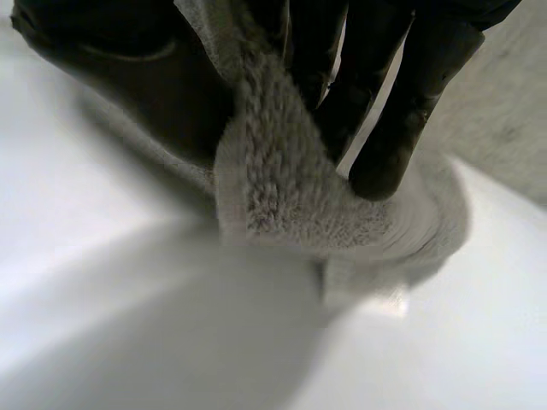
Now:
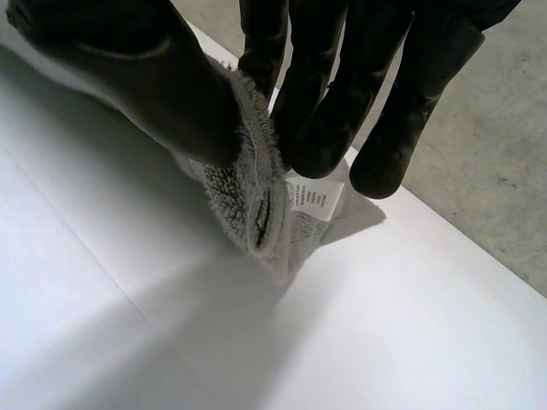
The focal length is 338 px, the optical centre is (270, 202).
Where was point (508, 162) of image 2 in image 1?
out of view
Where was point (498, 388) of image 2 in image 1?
out of view
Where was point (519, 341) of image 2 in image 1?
out of view
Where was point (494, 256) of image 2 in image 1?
out of view
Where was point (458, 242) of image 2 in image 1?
out of view
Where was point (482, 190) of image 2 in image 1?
out of view
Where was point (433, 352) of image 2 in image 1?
out of view
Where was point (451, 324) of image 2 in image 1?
out of view
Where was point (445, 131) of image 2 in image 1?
out of view
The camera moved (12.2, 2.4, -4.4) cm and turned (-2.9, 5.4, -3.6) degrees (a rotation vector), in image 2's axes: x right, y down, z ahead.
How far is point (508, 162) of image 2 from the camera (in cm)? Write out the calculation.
In image 1: out of view, so can't triangulate
Estimated depth ≈ 52.8 cm
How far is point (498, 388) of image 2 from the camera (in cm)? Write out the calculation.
In image 1: out of view, so can't triangulate
Estimated depth ≈ 36.1 cm
